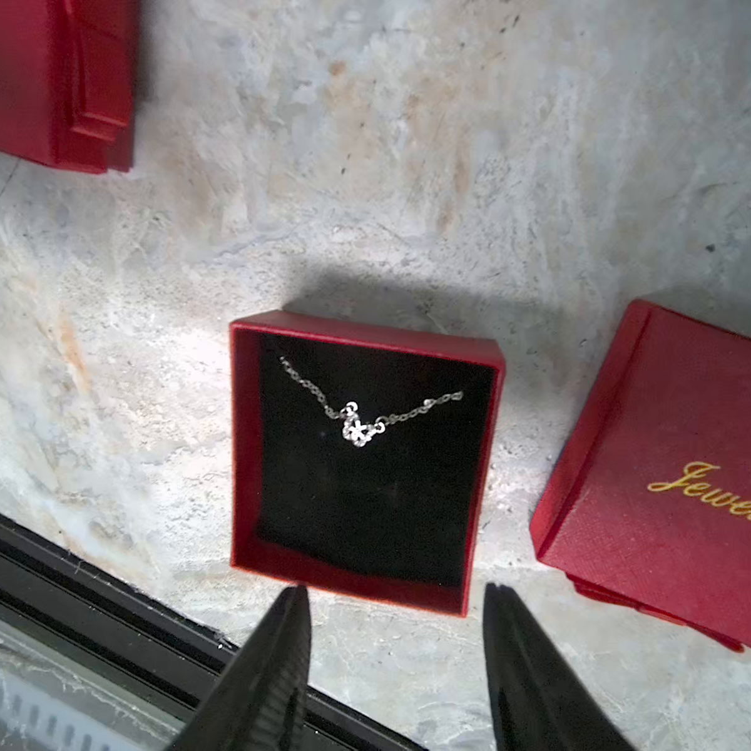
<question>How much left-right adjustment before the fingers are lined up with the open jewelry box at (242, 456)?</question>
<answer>Left by 5.2 centimetres</answer>
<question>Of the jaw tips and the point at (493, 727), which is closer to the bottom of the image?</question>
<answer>The point at (493, 727)</answer>
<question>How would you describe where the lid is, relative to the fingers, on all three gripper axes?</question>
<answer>Right by 10.1 centimetres; up by 0.7 centimetres; forward by 3.5 centimetres</answer>
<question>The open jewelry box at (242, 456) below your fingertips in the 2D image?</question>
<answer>No</answer>
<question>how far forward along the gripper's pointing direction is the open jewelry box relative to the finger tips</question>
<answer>5.8 centimetres</answer>
